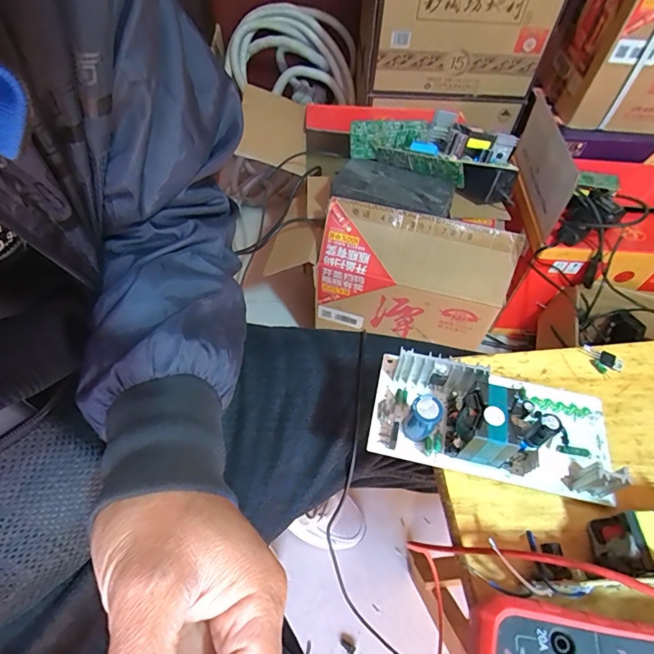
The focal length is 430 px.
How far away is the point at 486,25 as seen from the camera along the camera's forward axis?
2.836 ft

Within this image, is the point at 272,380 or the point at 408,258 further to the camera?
the point at 408,258

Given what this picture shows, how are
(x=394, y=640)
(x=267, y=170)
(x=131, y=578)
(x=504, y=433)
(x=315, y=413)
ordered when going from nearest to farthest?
(x=131, y=578)
(x=504, y=433)
(x=315, y=413)
(x=394, y=640)
(x=267, y=170)

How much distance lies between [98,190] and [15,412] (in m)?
0.14

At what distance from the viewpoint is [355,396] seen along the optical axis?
14.72 inches

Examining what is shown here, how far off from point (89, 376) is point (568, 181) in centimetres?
81.8

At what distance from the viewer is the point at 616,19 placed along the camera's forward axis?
719 millimetres

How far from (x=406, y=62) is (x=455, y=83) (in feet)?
0.39

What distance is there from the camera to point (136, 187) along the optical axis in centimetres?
25.9

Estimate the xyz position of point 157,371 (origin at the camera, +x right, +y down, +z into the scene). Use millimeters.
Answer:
(-95, 25, 239)

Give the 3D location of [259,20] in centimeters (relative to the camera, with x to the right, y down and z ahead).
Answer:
(-18.2, -82.3, 114.6)

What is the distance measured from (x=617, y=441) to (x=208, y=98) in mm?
359

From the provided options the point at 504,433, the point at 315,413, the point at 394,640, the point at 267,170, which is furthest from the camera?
the point at 267,170

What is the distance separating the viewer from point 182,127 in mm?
272

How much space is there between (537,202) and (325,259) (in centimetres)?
42.5

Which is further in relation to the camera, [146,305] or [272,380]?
[272,380]

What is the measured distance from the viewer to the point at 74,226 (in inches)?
10.04

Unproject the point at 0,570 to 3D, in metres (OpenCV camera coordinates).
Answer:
(-0.187, 0.139, 0.244)

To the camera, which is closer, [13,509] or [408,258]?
[13,509]

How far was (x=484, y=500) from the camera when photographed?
25.5 centimetres

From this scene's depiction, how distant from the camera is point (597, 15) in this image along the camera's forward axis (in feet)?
2.48

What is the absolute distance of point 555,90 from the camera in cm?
95.7

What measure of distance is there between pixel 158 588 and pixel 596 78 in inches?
40.55
